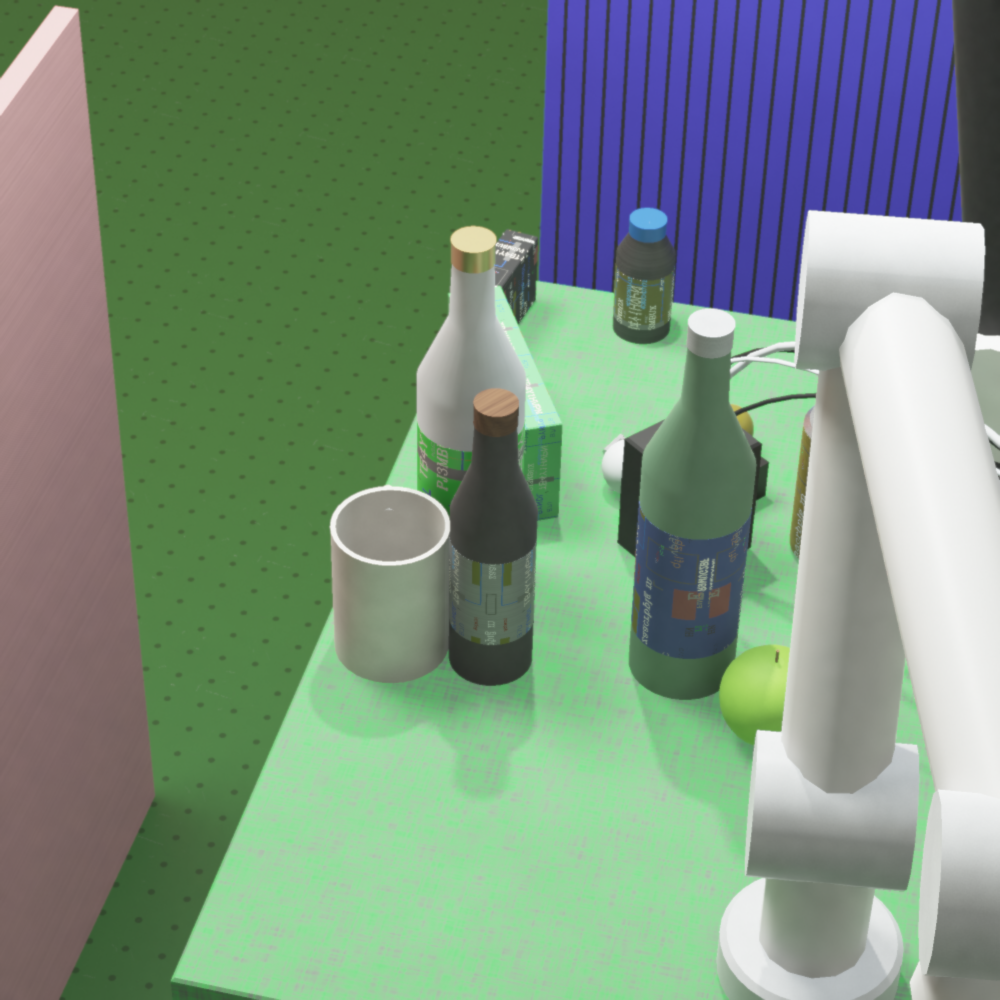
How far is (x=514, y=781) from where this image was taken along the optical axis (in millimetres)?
1763

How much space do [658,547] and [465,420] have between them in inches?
6.26

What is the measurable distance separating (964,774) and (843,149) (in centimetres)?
126.3

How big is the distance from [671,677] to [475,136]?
2.067 metres

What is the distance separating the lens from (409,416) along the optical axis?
10.737 feet

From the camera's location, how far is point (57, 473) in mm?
2300

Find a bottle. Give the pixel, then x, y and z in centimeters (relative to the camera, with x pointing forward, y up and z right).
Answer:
(644, 280), at (209.9, 17.7, 11.7)

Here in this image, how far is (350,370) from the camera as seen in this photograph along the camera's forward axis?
131.59 inches

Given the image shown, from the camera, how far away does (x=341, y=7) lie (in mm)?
4044

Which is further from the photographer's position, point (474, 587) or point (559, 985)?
point (474, 587)

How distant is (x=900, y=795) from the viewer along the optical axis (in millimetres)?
1504

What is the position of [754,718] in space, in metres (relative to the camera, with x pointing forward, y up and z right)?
(1.752, -0.147, 0.172)

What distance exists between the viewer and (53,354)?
2.238m

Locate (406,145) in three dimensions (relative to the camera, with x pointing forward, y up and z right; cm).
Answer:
(374.8, 51.1, -13.5)

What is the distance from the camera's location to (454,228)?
3591 mm

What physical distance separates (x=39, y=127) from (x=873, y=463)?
992mm

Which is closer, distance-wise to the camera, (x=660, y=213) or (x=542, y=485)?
(x=542, y=485)

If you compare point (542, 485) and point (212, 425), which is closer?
point (542, 485)
